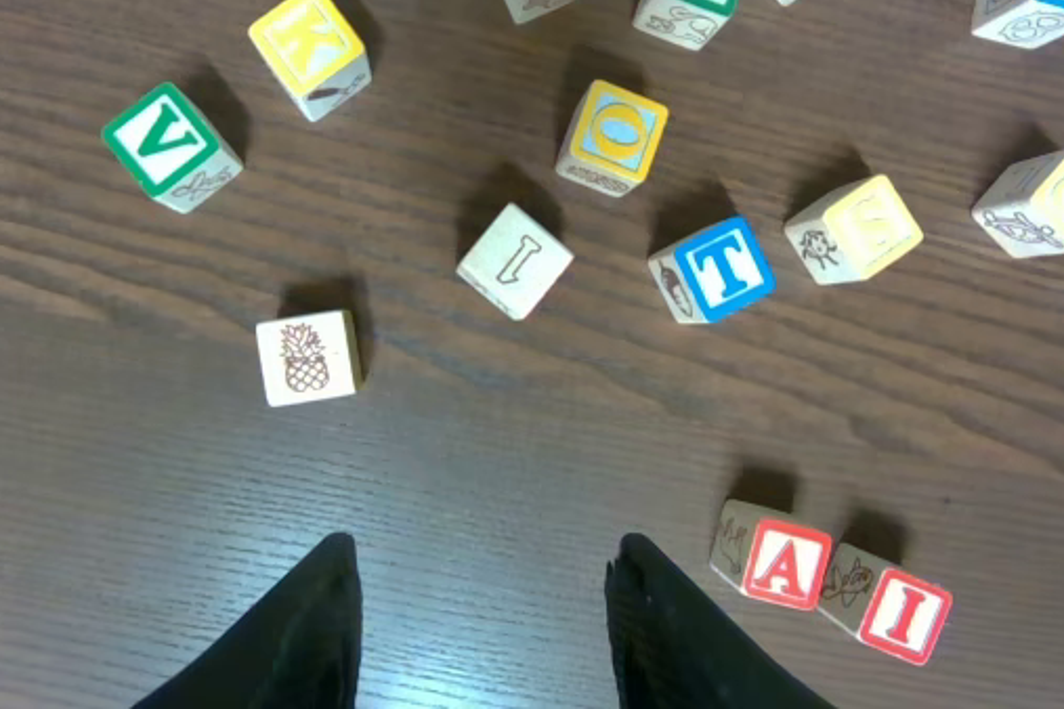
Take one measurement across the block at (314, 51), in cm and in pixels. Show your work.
Real size ≈ 3.1 cm
Edge pixels: (277, 78), (348, 27)
Apparent size = √((348 − 277)² + (78 − 27)²) = 87 px
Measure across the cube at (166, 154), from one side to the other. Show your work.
Real size ≈ 3.1 cm
Edge pixels: (137, 179), (207, 121)
Apparent size = √((207 − 137)² + (179 − 121)²) = 91 px
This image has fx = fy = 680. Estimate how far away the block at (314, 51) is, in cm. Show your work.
Depth = focal length × real size ÷ apparent size = 680 × 3.1 ÷ 87 = 24.2 cm
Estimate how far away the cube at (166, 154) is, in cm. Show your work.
Depth = focal length × real size ÷ apparent size = 680 × 3.1 ÷ 91 = 23.2 cm
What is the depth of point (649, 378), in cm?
27.6
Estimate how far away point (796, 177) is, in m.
0.281
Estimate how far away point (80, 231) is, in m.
0.260
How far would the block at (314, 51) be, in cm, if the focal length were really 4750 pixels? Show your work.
Depth = focal length × real size ÷ apparent size = 4750 × 3.1 ÷ 87 = 169.3 cm
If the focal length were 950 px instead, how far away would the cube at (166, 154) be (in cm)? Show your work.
Depth = focal length × real size ÷ apparent size = 950 × 3.1 ÷ 91 = 32.4 cm
